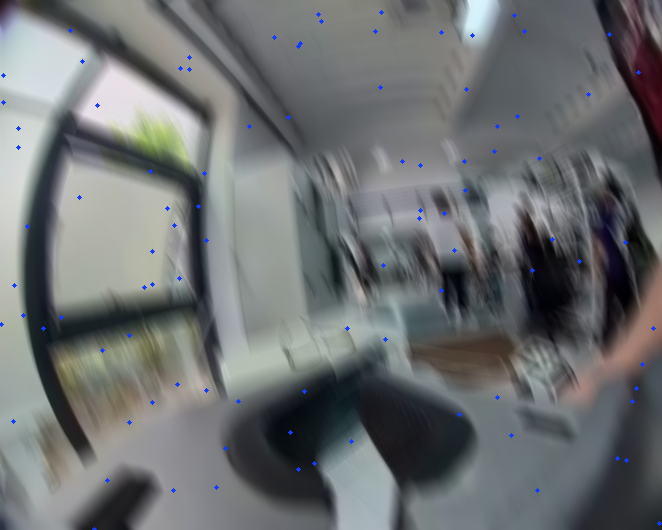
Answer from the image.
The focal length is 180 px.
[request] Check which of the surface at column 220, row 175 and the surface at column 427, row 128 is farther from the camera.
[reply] Farther: the surface at column 427, row 128
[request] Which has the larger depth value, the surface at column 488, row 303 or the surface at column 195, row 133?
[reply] My answer is the surface at column 488, row 303.
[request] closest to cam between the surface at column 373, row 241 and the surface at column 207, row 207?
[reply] The surface at column 207, row 207 is closest.
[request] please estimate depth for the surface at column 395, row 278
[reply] About 4.76 metres from the camera.
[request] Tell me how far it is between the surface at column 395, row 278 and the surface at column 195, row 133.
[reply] Approximately 4.79 metres.
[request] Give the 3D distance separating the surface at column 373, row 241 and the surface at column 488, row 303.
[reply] roughly 3.13 metres
